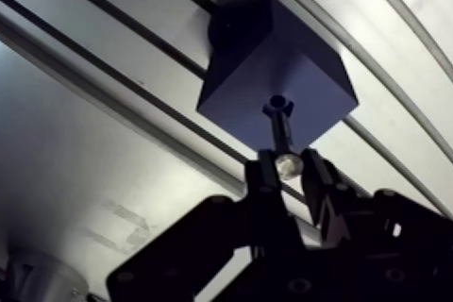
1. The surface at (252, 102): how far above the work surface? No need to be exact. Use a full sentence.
Relative to the work surface, the height of the surface at (252, 102) is 65 mm.
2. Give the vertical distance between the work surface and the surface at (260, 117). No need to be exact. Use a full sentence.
Relative to the work surface, the height of the surface at (260, 117) is 65 mm.
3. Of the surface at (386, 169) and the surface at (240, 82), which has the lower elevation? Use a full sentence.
Of the surface at (386, 169) and the surface at (240, 82), the surface at (386, 169) is lower.
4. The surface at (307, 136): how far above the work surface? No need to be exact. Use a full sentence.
The surface at (307, 136) is 66 mm above the work surface.
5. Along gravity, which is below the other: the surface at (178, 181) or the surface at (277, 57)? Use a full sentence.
Of the surface at (178, 181) and the surface at (277, 57), the surface at (178, 181) is lower.
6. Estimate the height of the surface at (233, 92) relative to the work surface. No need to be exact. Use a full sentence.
Relative to the work surface, the height of the surface at (233, 92) is 65 mm.
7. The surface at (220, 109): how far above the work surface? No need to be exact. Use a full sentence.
Relative to the work surface, the height of the surface at (220, 109) is 65 mm.
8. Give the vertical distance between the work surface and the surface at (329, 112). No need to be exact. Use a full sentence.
Relative to the work surface, the height of the surface at (329, 112) is 66 mm.
